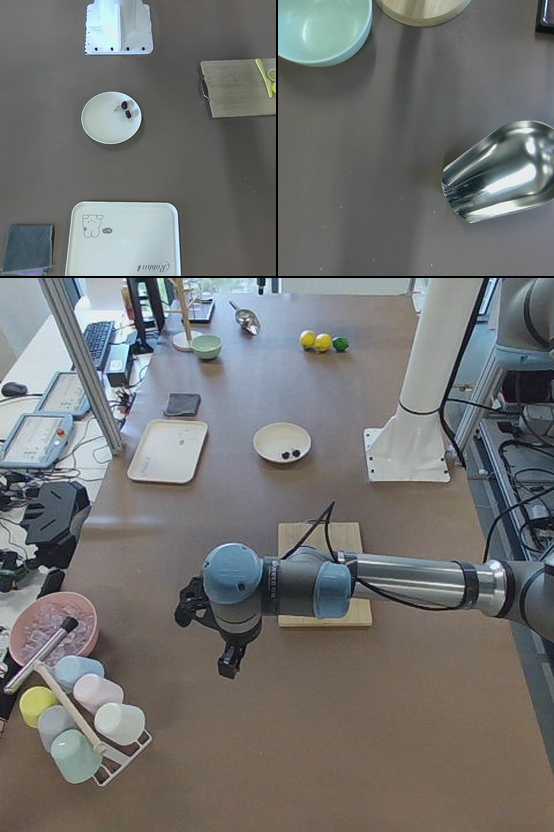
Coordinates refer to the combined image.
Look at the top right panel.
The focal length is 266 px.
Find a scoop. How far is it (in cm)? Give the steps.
Pixel: (510, 173)
Edge pixels: (521, 120), (543, 203)
Apparent span = sqrt((543 - 521)^2 + (203 - 120)^2) = 86 px
True span ≈ 9.4 cm
Depth = focal length * true span / apparent span = 266 * 9.4 / 86 = 29.1 cm
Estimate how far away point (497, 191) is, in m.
0.31
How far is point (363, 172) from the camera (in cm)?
33.3
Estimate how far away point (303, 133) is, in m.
0.34
